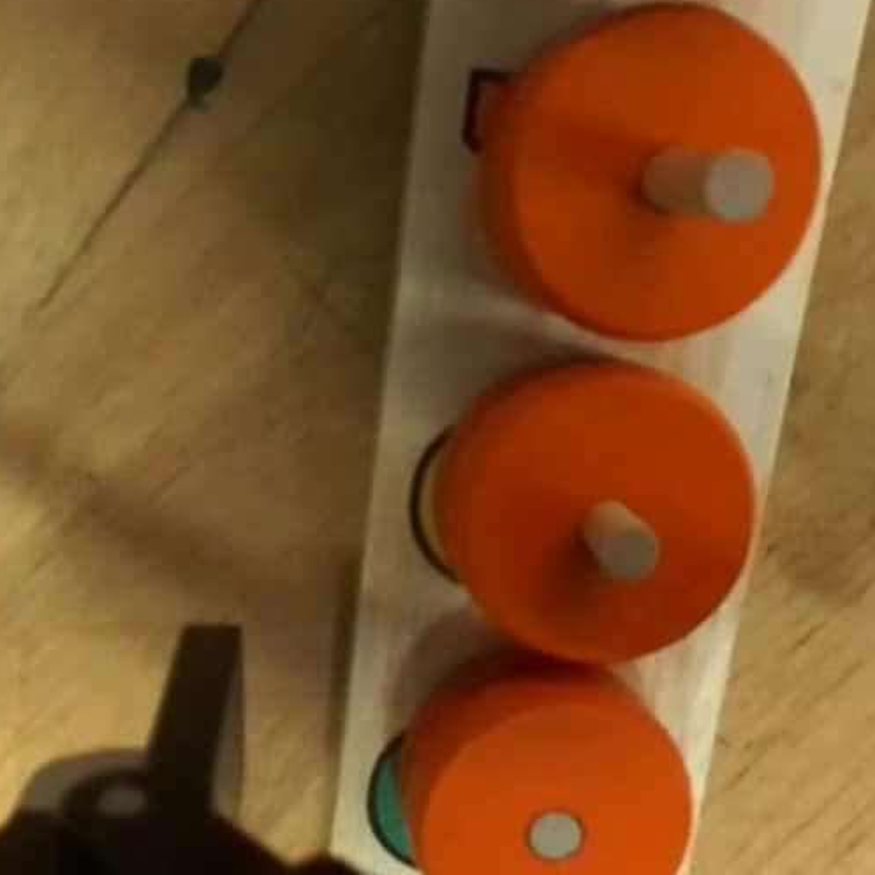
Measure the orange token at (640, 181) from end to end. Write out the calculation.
Actual span ~ 3.7 cm
Edges: (497, 254), (807, 98)
Span in the image = sqrt((807 - 497)**2 + (254 - 98)**2) = 347 px
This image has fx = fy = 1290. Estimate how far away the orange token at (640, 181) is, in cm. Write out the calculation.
Distance from the camera = focal length * actual span / span in the image = 1290 * 3.7 / 347 = 13.8 cm
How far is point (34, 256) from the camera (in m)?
0.175
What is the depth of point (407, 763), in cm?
17.4
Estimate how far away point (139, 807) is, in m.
0.114
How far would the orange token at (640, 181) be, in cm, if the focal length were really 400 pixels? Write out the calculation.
Distance from the camera = focal length * actual span / span in the image = 400 * 3.7 / 347 = 4.3 cm
